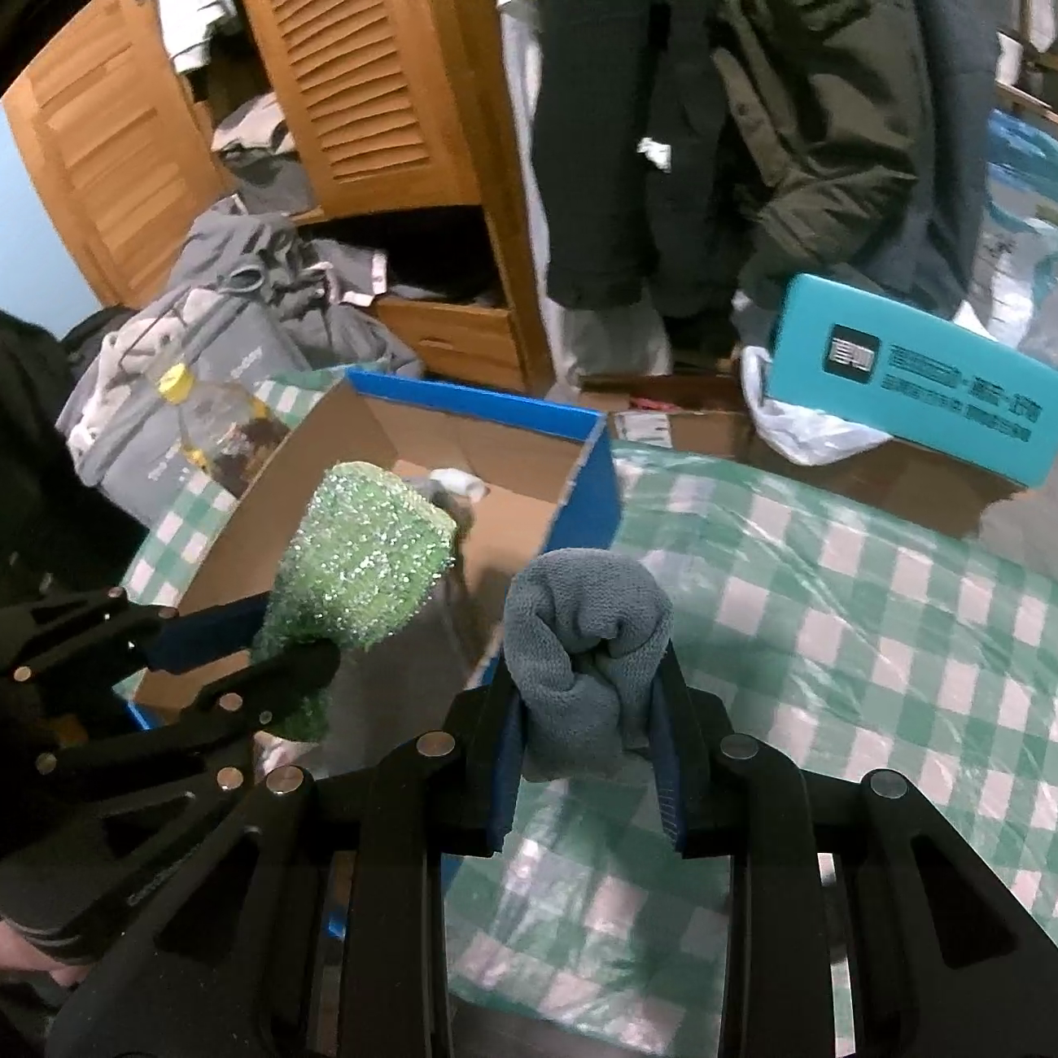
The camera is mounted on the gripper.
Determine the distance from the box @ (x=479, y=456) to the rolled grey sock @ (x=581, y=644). Approximately 28.2 centimetres
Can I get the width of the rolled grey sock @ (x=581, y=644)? Approximately 3.2 centimetres
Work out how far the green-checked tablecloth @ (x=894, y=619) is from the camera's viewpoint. Approximately 29.8 centimetres
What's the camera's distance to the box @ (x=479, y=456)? Approximately 36.4 centimetres
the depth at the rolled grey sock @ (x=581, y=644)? Approximately 10.4 centimetres
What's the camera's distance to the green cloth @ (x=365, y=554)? Approximately 14.8 centimetres
